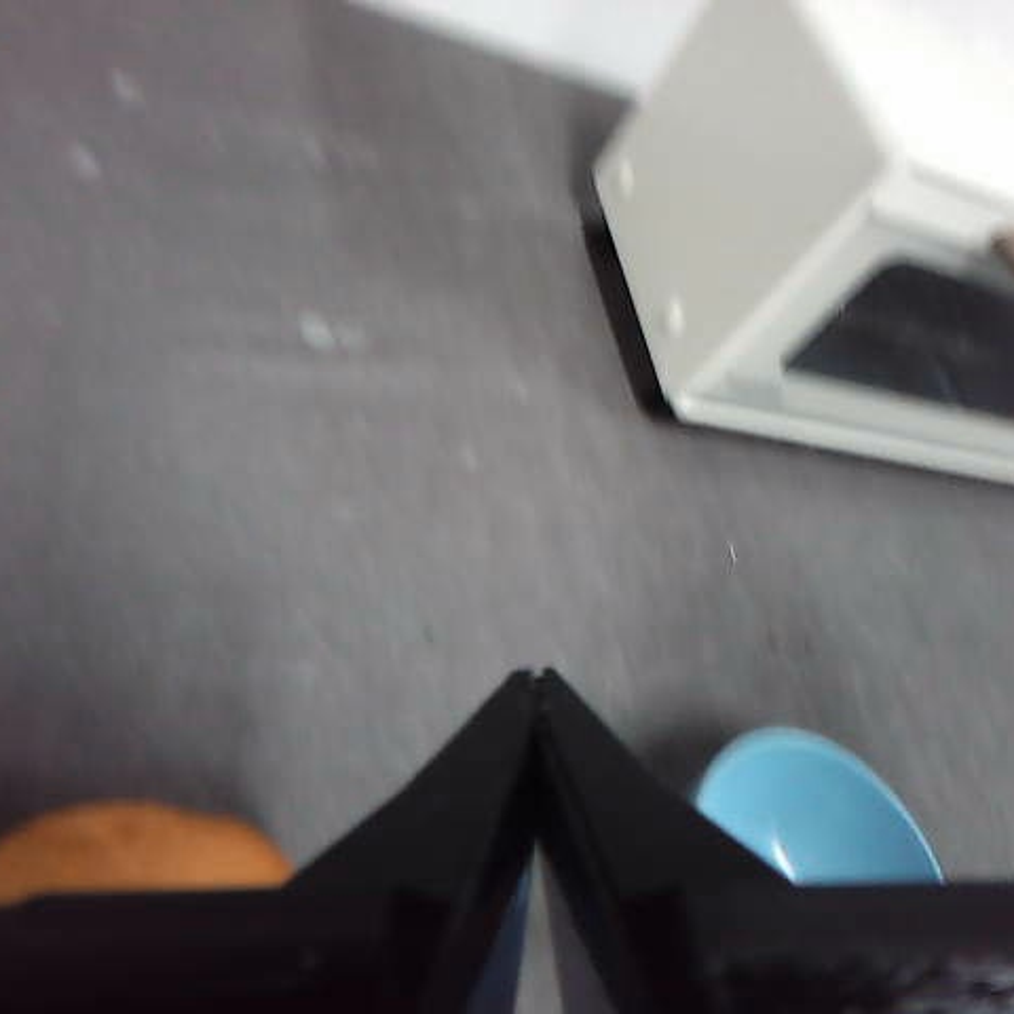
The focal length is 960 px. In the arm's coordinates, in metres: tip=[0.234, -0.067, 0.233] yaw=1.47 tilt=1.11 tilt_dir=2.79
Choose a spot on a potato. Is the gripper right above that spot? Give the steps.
Potato: pixel (104, 858)
Spot straight below the gripper: below the picture
Gap right in the picture ≈ -0.040 m
Gap up in the picture ≈ 0.035 m
Picture right, in the arm's axes = (cos(yaw), sin(yaw)) = (cos(1.47), sin(1.47)) = (0.101, 0.995)
Picture up, in the arm's axes = (-sin(yaw), cos(yaw)) = (-0.995, 0.101)
Move = gap right · picture right + gap up · picture up = -0.040 · (0.101, 0.995) + 0.035 · (-0.995, 0.101) = (-0.039, -0.036) m
New position = tip + move = (0.234, -0.067) + (-0.039, -0.036) = (0.195, -0.103) m
Length of the move = √((-0.039)² + (-0.036)²) = 0.053 m
Lined up (within 0.02 m)? 0.053 ≥ 0.02, so no
